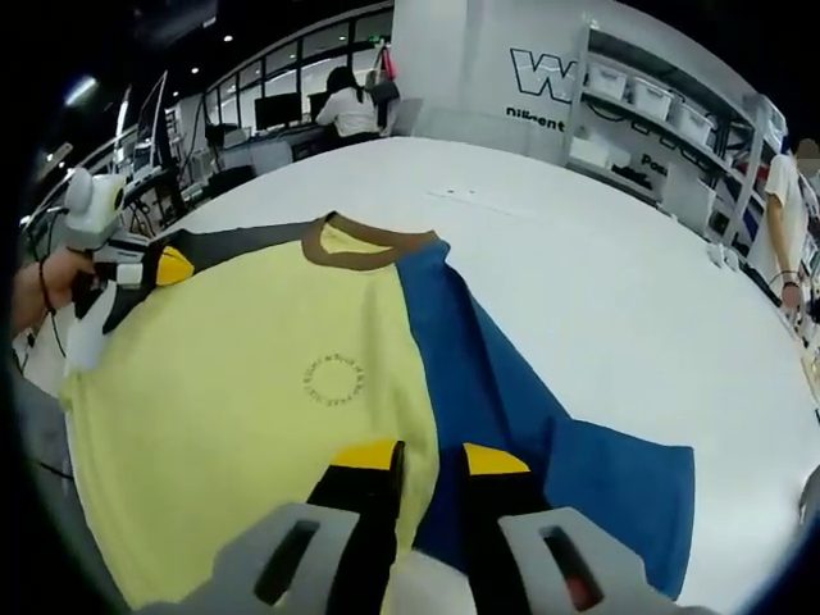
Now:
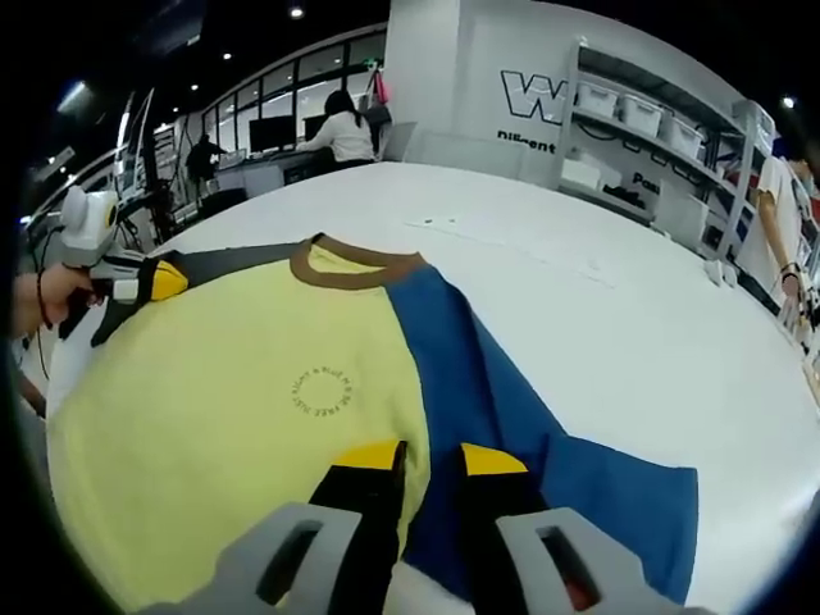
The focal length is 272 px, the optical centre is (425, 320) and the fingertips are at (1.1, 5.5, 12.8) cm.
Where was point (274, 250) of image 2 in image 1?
[286, 230]
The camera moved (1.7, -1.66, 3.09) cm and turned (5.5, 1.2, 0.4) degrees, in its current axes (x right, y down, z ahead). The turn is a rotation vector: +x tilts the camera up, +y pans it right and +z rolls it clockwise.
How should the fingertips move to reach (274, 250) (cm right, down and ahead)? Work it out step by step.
Match in image 1: (286, 230)
Lens distortion: too large to triangulate
Depth by eye ≈ 26.8 cm
Right of the camera ≈ -17.3 cm
Down from the camera ≈ -8.0 cm
From the fingertips = (right, down, depth) - fingertips = (-17.3, -8.0, 26.8) - (1.1, 5.5, 12.8) = (-18.4, -13.5, 14.0) cm
Would closing now pinch that exact spot? no
